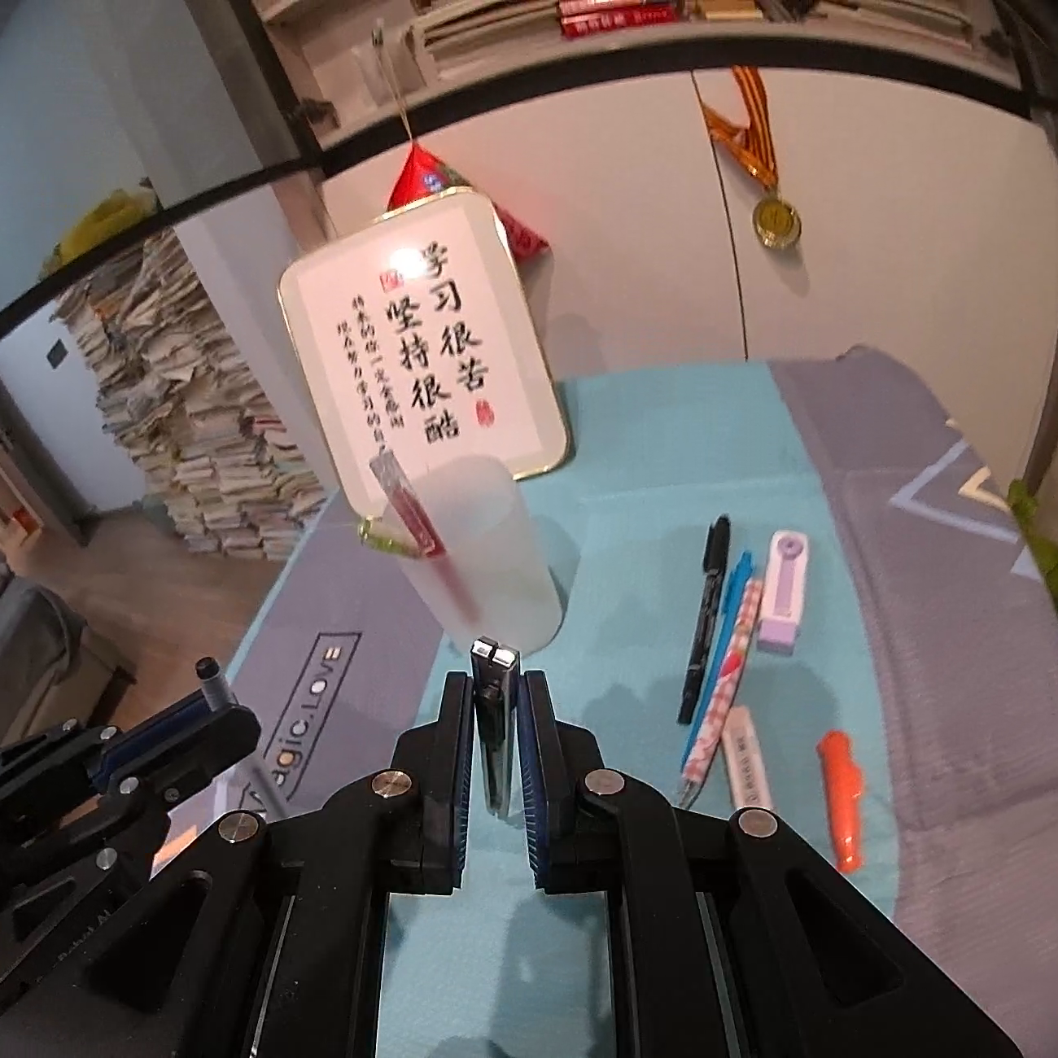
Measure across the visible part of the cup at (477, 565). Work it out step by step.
Actual size: about 10.9 cm
Edges: (433, 471), (519, 652)
Size in pixels = sqrt((519 - 433)^2 + (652 - 471)^2) = 200 px
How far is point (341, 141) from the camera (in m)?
0.500
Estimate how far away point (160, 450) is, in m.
1.237
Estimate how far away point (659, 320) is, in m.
0.580
